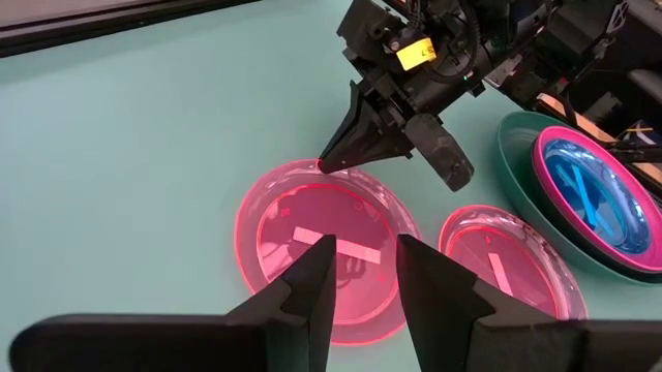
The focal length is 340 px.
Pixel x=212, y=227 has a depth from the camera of 0.239 meters.
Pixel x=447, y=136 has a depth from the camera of 0.199 meters.
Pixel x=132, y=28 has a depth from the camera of 0.329 meters.
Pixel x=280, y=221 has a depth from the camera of 0.260 meters.
